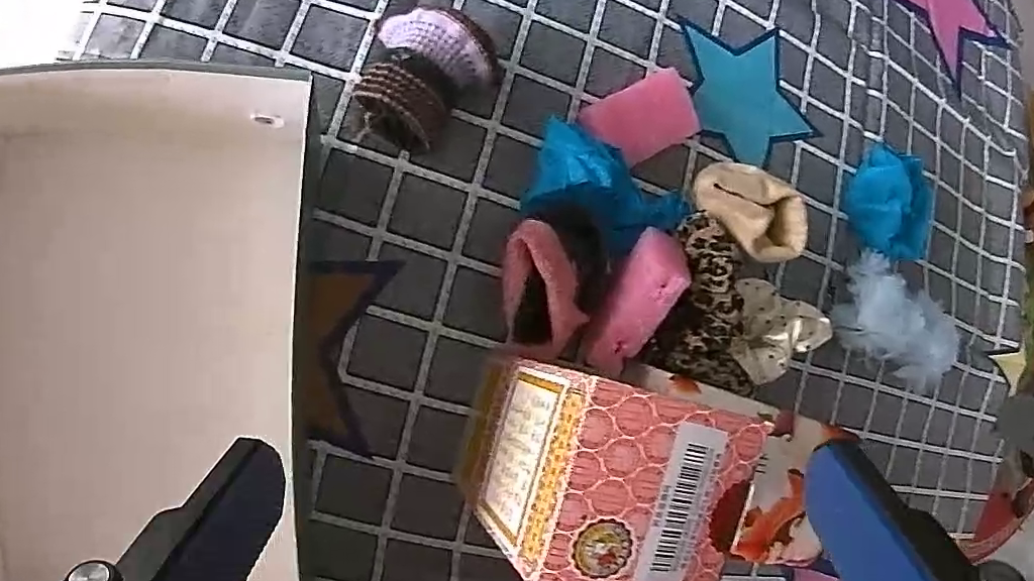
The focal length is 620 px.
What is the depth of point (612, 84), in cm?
37.2
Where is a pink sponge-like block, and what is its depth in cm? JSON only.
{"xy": [649, 114], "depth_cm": 35.7}
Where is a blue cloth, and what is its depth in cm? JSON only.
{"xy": [886, 196], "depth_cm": 38.6}
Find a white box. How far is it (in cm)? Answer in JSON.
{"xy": [94, 241], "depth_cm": 26.4}
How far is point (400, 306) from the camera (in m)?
0.324
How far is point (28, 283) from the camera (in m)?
0.248
